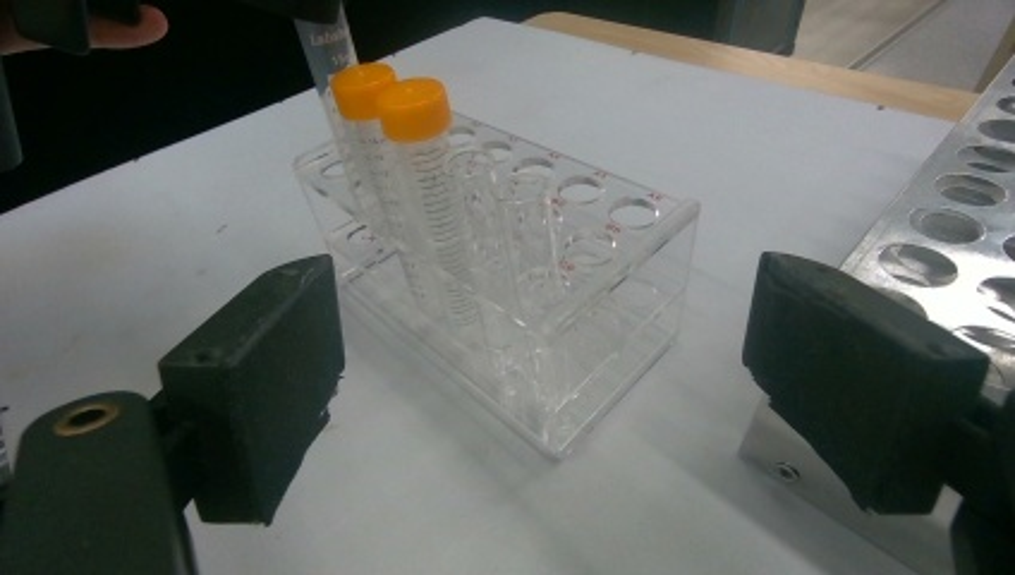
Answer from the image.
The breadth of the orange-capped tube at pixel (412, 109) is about 1.9 cm.
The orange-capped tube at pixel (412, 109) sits 14.6 cm from the camera.
